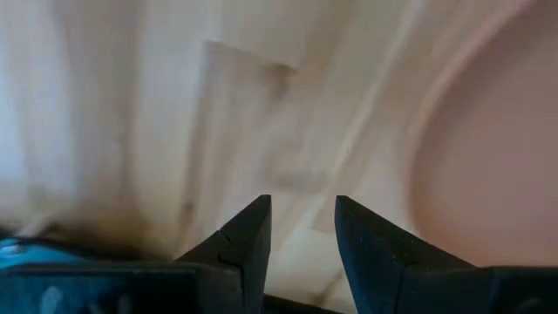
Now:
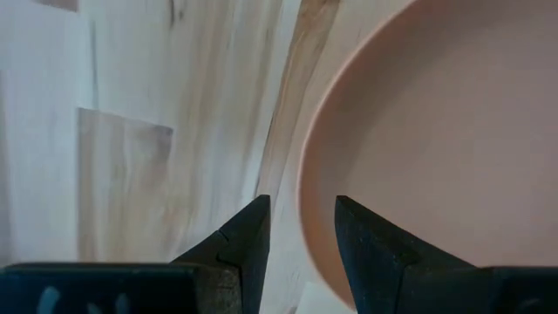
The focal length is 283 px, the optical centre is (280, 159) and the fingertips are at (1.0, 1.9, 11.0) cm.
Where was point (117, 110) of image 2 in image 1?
[242, 44]
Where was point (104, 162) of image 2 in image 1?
[221, 99]
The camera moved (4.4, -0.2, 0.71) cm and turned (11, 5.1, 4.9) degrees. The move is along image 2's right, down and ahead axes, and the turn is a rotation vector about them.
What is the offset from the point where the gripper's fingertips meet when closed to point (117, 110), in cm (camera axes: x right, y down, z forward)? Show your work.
In image 1: (242, 44)
Lens distortion: small
Without the rotation = (242, 44) rotated by (-11, -5.1, -4.9) degrees = (212, 106)
Parallax in x = 212 − 117 = 95 px
Pixels from centre = 212 − 280 = -68 px
Depth = (focal length × move right − pixels from centre × move ahead) / parallax = (283 × 4.4 − (-68) × 0.71) / 95 = (1245.2 − (-48.28)) / 95 = 1293.48 / 95 = 13.6 cm
Right of the camera = (x − centre x) × depth / focal length = (117 − 280) × 13.6 / 283 = -7.8 cm
Down from the camera = (y − centre y) × depth / focal length = (110 − 159) × 13.6 / 283 = -2.4 cm
Offset = (right, down, depth) − fingertips = (-7.8, -2.4, 13.6) − (1.0, 1.9, 11.0) = (-8.8, -4.3, 2.6) cm
Between the fingers? no
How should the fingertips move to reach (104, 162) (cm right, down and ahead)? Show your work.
In image 1: (221, 99)
Lens distortion: small
Without the rotation = (221, 99) rotated by (-11, -5.1, -4.9) degrees = (193, 160)
Parallax in x = 193 − 104 = 89 px
Pixels from centre = 193 − 280 = -87 px
Depth = (focal length × move right − pixels from centre × move ahead) / parallax = (283 × 4.4 − (-87) × 0.71) / 89 = (1245.2 − (-61.77)) / 89 = 1306.97 / 89 = 14.7 cm
Right of the camera ≈ -9.3 cm
Down from the camera ≈ 0.2 cm
Offset = (right, down, depth) − fingertips = (-9.3, 0.2, 14.7) − (1.0, 1.9, 11.0) = (-10.3, -1.7, 3.7) cm
Between the fingers? no
